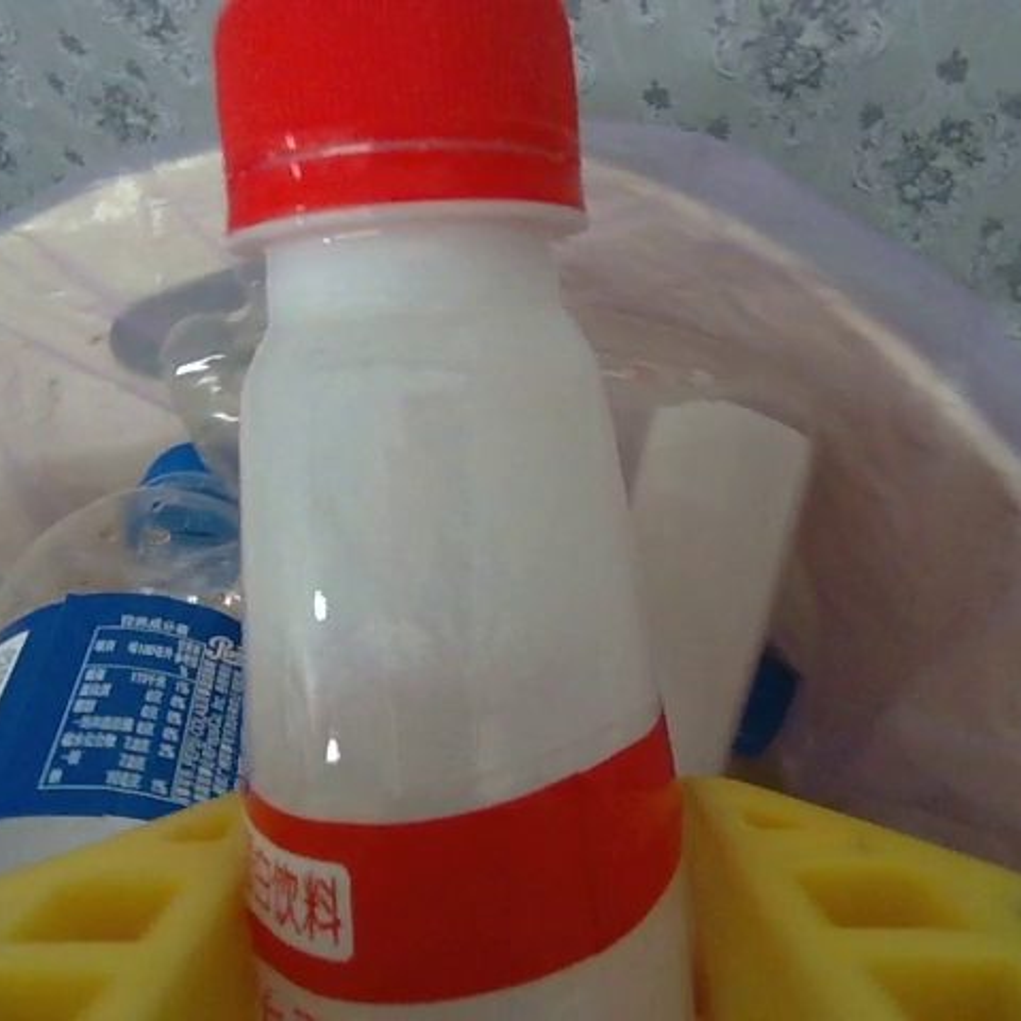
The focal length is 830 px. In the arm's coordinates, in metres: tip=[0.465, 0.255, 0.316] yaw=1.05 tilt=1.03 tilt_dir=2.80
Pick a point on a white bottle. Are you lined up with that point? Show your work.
White bottle: pixel (437, 641)
Where the gripper would land, going straight down: (488, 825)
Offset right in the picture ~ 0.007 m, ignoring height (the point only appears left of the landing spot because of the viewpoint)
Offset up in the picture ~ 0.005 m
Picture right, in the arm's axes = (cos(yaw), sin(yaw)) = (cos(1.05), sin(1.05)) = (0.498, 0.867)
Picture up, in the arm's axes = (-sin(yaw), cos(yaw)) = (-0.867, 0.498)
Move = offset right * picture right + offset up * picture up = 0.007 * (0.498, 0.867) + 0.005 * (-0.867, 0.498) = (-0.001, 0.009) m
Goal = tip + move = (0.465, 0.255) + (-0.001, 0.009) = (0.464, 0.264) m
Distance to move = sqrt((-0.001)**2 + 0.009**2) = 0.009 m
Lined up (within 0.02 m)? 0.009 < 0.02, so yes
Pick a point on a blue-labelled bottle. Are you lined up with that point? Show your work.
Blue-labelled bottle: pixel (96, 713)
Where the gripper would land, going straight down: (488, 825)
Offset right in the picture ~ -0.061 m
Offset up in the picture ~ 0.020 m
Picture right, in the arm's axes = (cos(yaw), sin(yaw)) = (cos(1.05), sin(1.05)) = (0.498, 0.867)
Picture up, in the arm's axes = (-sin(yaw), cos(yaw)) = (-0.867, 0.498)
Move = offset right * picture right + offset up * picture up = -0.061 * (0.498, 0.867) + 0.020 * (-0.867, 0.498) = (-0.048, -0.043) m
Goal = tip + move = (0.465, 0.255) + (-0.048, -0.043) = (0.417, 0.212) m
Distance to move = sqrt((-0.048)**2 + (-0.043)**2) = 0.064 m
Lined up (within 0.02 m)? 0.064 >= 0.02, so no
